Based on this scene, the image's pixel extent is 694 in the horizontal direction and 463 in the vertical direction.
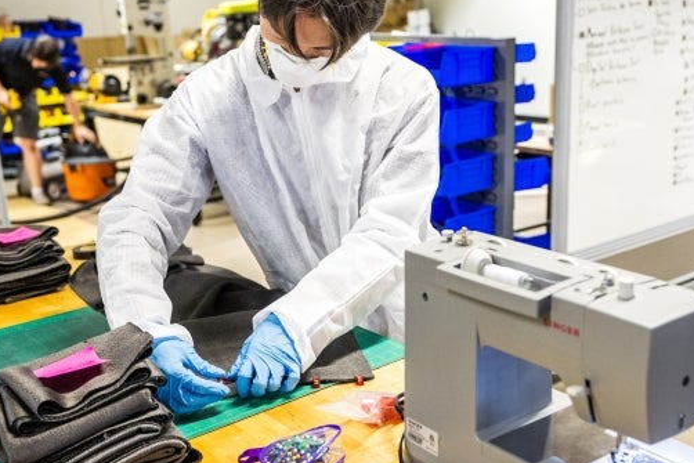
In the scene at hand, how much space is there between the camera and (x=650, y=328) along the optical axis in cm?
77

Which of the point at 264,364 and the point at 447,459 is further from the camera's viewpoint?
the point at 264,364

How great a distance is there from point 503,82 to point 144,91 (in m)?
3.31

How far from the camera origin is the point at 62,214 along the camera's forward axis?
5076 mm

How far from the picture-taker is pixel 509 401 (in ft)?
3.31

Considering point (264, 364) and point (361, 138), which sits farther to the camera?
point (361, 138)

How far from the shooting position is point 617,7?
2.94 m

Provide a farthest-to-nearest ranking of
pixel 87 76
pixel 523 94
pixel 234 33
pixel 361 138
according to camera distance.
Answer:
pixel 87 76
pixel 234 33
pixel 523 94
pixel 361 138

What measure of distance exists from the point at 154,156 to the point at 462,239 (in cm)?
82

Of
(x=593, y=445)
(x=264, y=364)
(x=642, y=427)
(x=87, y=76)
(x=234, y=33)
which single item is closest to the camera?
(x=642, y=427)

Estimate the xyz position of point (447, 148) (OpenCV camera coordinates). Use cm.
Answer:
(37, -31, 294)

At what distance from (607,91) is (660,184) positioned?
1.84ft

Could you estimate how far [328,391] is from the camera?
1329mm

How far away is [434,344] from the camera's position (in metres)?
1.03

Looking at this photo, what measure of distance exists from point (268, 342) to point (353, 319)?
0.62ft

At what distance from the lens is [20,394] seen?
42.0 inches

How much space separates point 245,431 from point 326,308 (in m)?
0.27

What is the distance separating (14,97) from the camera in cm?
590

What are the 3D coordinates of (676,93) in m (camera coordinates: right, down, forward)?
(1.36, -0.57, 3.27)

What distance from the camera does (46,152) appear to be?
6.17m

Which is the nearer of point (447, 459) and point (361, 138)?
point (447, 459)

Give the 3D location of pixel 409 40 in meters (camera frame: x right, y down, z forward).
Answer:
(0.27, -0.81, 3.38)

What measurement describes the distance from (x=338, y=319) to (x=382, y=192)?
0.99ft
